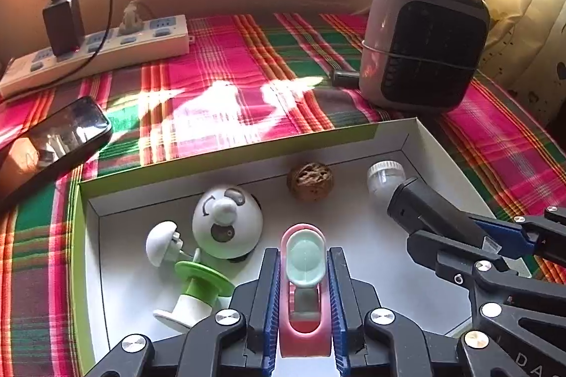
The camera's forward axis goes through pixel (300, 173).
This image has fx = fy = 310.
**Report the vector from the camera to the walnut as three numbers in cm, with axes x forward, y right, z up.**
18.2, 0.4, -0.3

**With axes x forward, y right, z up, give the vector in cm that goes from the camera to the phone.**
19.8, -18.9, 3.5

